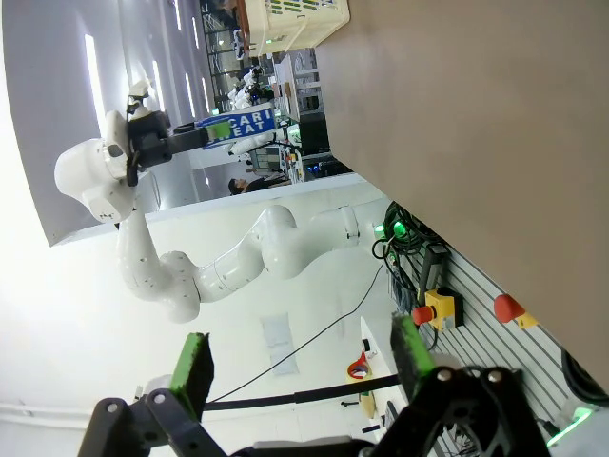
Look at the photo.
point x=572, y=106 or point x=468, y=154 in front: point x=572, y=106
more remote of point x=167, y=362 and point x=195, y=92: point x=195, y=92
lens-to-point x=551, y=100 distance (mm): 200
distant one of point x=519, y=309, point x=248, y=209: point x=248, y=209
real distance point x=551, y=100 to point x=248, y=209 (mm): 1463
